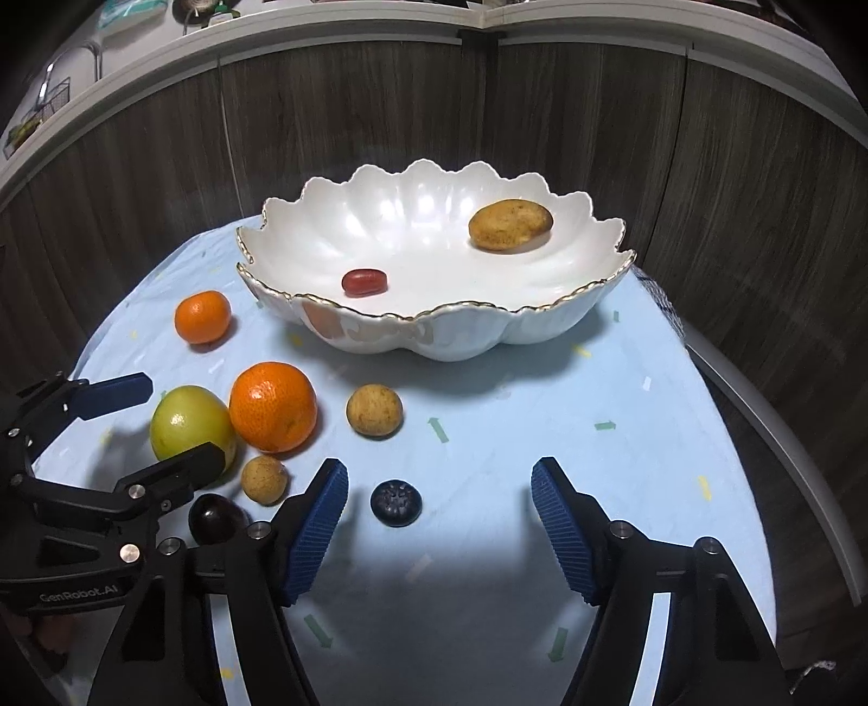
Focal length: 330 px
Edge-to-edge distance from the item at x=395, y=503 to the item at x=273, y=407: 1.7 inches
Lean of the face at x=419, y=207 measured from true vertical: 45 deg
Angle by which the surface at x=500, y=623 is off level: 0 deg
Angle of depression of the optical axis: 43 deg
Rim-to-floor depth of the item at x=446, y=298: 2.5 inches
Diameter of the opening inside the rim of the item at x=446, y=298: 10.8 inches
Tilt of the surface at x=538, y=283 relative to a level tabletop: 16 deg
